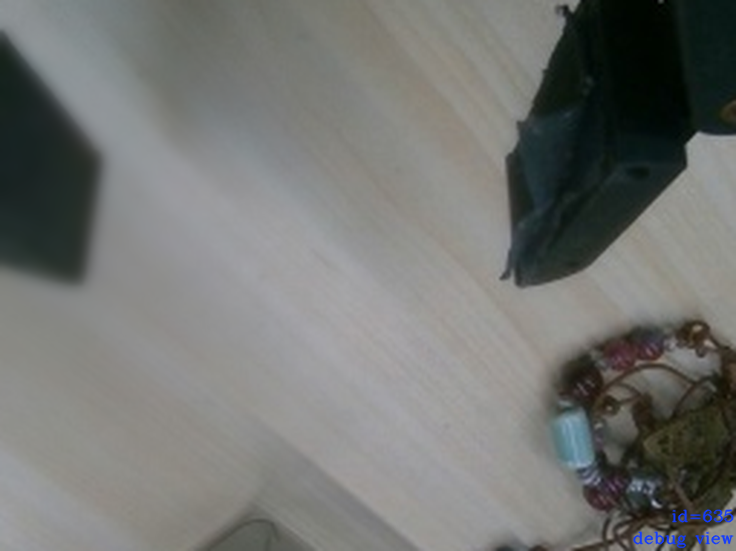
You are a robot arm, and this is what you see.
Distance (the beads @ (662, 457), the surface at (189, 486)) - 127 mm.
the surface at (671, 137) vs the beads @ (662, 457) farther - The beads @ (662, 457).
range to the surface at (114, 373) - 153 mm.
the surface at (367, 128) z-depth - 138 mm.
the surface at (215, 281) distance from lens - 147 mm.
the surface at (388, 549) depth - 183 mm.
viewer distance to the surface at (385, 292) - 153 mm.
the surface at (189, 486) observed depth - 167 mm.
